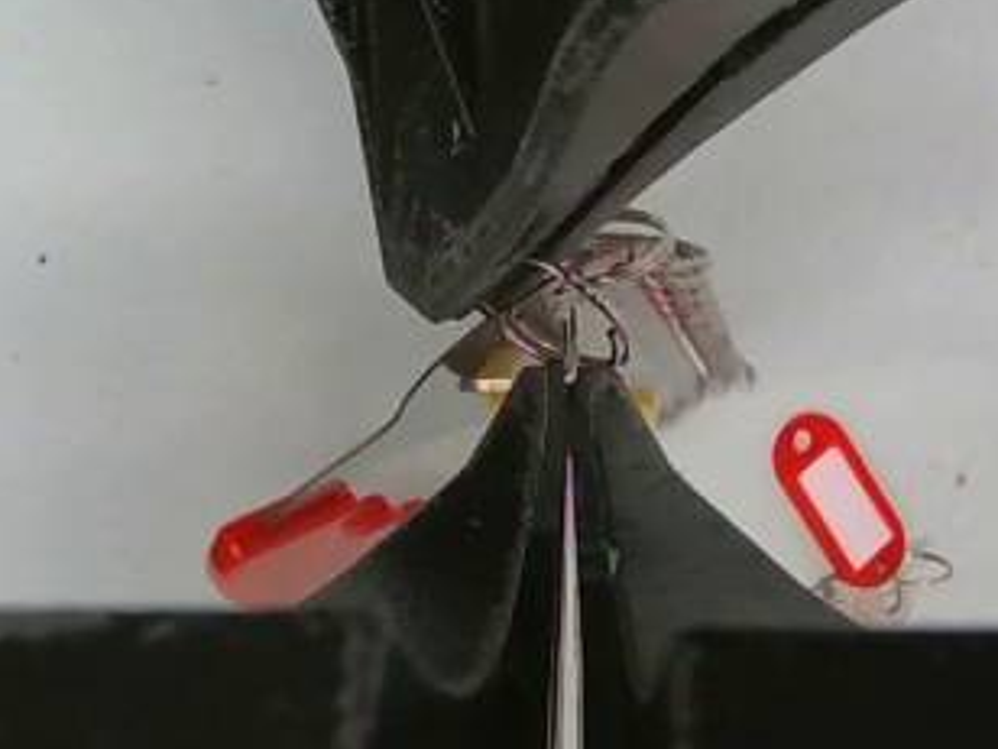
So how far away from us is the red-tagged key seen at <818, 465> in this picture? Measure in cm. around 31.6 centimetres
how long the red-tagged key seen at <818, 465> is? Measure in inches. around 1.9 inches
